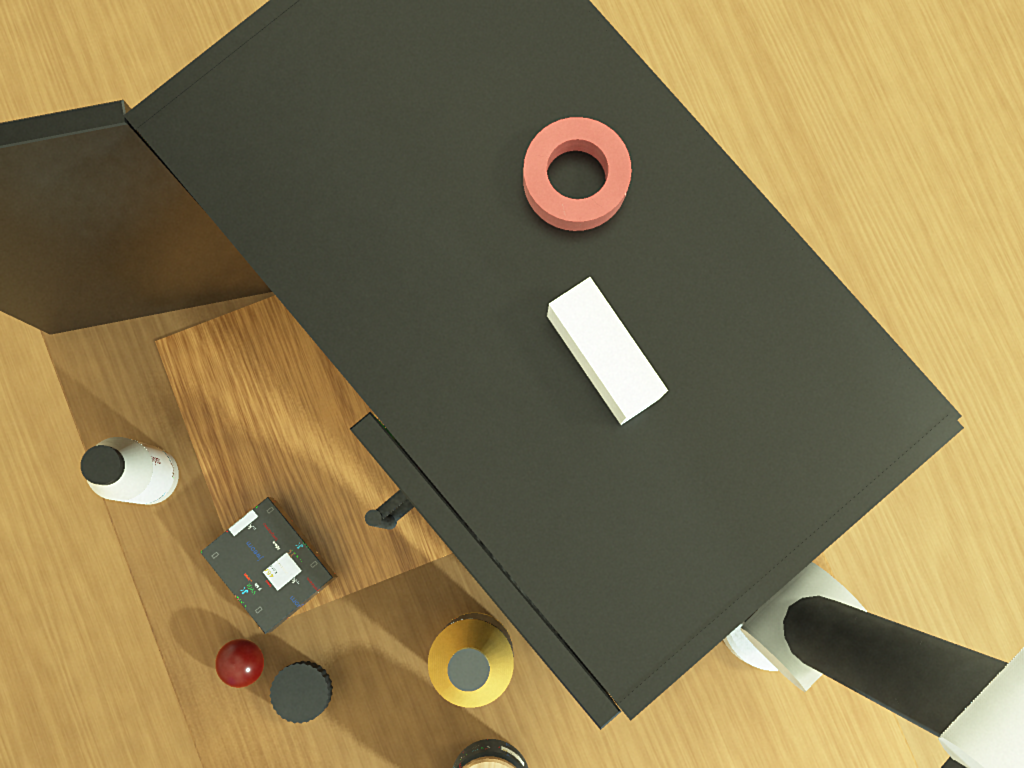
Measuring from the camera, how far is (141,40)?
1.911m

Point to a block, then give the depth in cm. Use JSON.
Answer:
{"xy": [605, 350], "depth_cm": 63.4}

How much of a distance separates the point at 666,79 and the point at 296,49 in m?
1.294

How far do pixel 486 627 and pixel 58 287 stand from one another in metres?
0.413

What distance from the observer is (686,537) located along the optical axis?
25.82 inches

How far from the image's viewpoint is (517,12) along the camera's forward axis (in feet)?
2.271

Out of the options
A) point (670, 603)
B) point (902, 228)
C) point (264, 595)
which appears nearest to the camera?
point (670, 603)

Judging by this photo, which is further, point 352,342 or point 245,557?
point 245,557

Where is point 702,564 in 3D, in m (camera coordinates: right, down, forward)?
(0.097, 0.092, 0.654)

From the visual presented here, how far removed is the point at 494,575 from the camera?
2.143 feet

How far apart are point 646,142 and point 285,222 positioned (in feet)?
0.642

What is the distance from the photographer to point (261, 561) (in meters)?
1.062

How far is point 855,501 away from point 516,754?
1.579 feet

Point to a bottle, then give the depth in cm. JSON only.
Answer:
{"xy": [471, 660], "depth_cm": 91.1}

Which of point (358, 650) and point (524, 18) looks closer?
point (524, 18)

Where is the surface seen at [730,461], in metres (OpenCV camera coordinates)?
(0.112, 0.040, 0.661)

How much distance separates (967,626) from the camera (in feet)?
5.918

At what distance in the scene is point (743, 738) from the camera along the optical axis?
1.077 metres

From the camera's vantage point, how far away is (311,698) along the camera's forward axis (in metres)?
1.054
